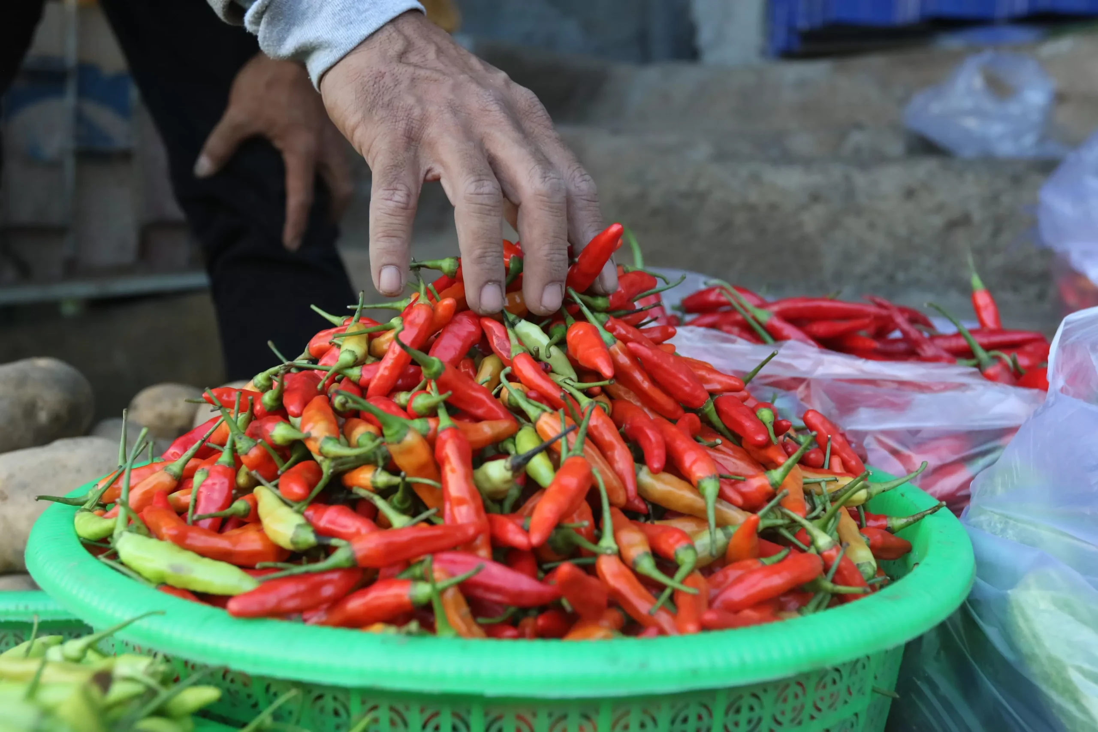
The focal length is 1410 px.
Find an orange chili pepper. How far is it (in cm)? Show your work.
Position in the image: (408, 451)
Edges: (356, 397), (441, 507)
Span in the image = √((441 − 356)² + (507 − 397)²) = 139 px
Real span ≈ 5.3 cm
Depth = focal length × real span ÷ span in the image = 1410 × 5.3 ÷ 139 = 53.8 cm
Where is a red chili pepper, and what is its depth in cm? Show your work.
Position in the image: (380, 603)
Edges: (310, 620), (466, 578)
Span in the image = √((466 − 310)² + (620 − 578)²) = 162 px
Real span ≈ 5.6 cm
Depth = focal length × real span ÷ span in the image = 1410 × 5.6 ÷ 162 = 48.7 cm
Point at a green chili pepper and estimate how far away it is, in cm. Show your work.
Position in the image: (181, 566)
Edges: (114, 546), (254, 588)
Span in the image = √((254 − 114)² + (588 − 546)²) = 146 px
Real span ≈ 5.3 cm
Depth = focal length × real span ÷ span in the image = 1410 × 5.3 ÷ 146 = 51.2 cm
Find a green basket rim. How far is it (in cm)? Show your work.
Position in the image: (508, 658)
Edges: (40, 585), (942, 618)
Span in the image = √((942 − 40)² + (618 − 585)²) = 903 px
Real span ≈ 29.6 cm
Depth = focal length × real span ÷ span in the image = 1410 × 29.6 ÷ 903 = 46.2 cm
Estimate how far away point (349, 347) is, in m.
0.614
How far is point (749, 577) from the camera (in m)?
0.516
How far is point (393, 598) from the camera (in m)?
0.488
